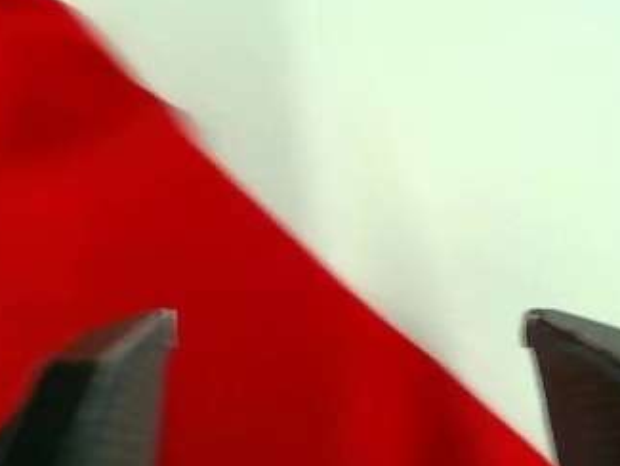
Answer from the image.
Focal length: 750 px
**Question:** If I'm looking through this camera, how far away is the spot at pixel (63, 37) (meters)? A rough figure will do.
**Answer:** Around 0.18 meters

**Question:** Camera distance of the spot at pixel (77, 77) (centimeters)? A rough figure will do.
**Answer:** Around 18 centimeters

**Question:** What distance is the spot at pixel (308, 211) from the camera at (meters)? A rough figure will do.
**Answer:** Around 0.16 meters

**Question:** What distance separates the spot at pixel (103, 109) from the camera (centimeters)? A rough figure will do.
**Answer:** Around 17 centimeters

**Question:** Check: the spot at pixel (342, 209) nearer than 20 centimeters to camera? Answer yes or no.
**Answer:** Yes

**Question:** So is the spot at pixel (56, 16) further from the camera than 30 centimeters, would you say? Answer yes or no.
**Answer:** No

